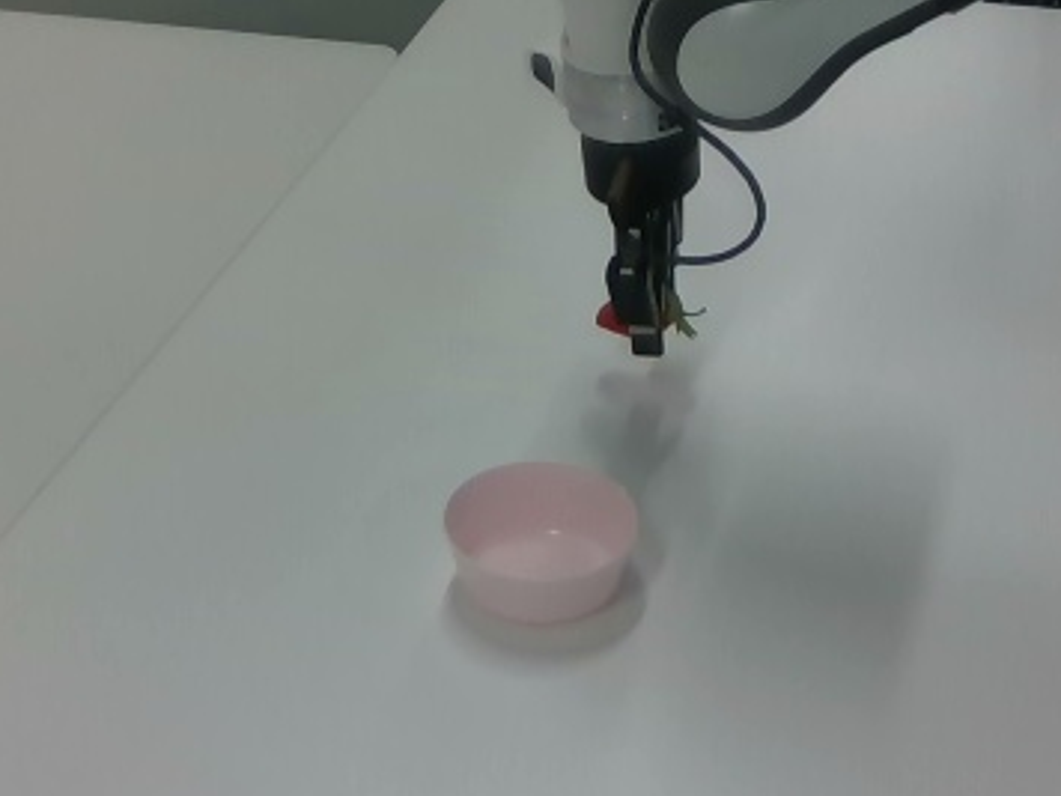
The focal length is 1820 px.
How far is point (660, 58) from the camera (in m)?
0.993
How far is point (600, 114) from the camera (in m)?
1.111
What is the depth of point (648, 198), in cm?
114.8
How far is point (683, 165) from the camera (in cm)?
114.2
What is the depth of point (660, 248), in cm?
118.8
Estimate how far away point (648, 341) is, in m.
1.227
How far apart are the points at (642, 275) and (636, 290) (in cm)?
1.3
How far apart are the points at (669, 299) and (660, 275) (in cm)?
7.4
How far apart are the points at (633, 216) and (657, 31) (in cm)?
18.9
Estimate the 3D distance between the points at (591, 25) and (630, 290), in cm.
17.7
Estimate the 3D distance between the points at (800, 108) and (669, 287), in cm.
28.6
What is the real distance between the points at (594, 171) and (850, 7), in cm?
25.0
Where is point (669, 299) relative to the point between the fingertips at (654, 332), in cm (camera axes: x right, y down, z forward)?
1.1, -2.3, 0.4
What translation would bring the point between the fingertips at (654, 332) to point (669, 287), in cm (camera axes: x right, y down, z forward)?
1.0, -3.1, -0.3
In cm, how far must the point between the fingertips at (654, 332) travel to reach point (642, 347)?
3.4
